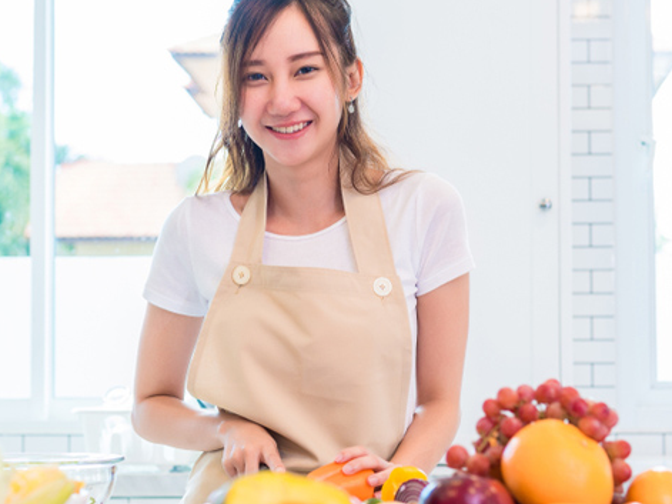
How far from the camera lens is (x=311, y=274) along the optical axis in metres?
1.53

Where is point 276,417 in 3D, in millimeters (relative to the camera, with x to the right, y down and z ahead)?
(-85, 235, 1496)

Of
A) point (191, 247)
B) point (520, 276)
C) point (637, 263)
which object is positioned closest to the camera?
point (191, 247)

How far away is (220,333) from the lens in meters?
1.53

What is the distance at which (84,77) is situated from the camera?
11.3ft

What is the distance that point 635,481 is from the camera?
0.87 metres

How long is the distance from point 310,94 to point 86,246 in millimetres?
2056

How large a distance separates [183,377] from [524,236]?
122 cm

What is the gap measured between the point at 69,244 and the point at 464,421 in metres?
1.48

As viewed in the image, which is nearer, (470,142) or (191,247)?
(191,247)

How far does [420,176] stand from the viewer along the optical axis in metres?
1.66

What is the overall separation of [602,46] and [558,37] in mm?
559

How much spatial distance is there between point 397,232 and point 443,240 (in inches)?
2.9

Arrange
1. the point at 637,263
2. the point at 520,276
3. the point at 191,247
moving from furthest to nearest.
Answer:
the point at 637,263 > the point at 520,276 > the point at 191,247

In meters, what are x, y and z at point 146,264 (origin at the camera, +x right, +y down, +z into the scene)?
(-0.61, 0.04, 3.42)

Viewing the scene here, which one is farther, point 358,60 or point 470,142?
point 470,142

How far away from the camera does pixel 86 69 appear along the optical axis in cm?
345

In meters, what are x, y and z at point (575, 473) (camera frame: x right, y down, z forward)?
(0.18, 0.17, 0.78)

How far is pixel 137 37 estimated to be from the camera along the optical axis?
345cm

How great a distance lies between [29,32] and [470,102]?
5.14 feet

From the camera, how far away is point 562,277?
104 inches

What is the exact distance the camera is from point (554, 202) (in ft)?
8.71

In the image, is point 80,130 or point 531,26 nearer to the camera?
point 531,26
